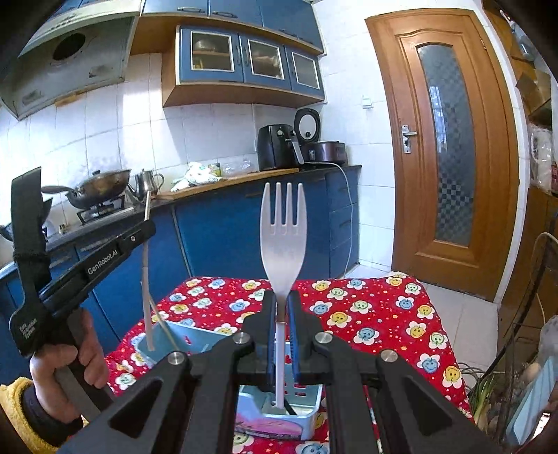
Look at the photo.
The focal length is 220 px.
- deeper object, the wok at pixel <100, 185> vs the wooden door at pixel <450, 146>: The wooden door
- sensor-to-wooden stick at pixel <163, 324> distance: 22 cm
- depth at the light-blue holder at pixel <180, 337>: 22 cm
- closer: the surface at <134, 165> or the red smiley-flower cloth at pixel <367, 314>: The red smiley-flower cloth at pixel <367, 314>
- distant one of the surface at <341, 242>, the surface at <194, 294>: The surface at <341, 242>
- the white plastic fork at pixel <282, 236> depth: 14 cm
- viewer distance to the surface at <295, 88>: 113 cm
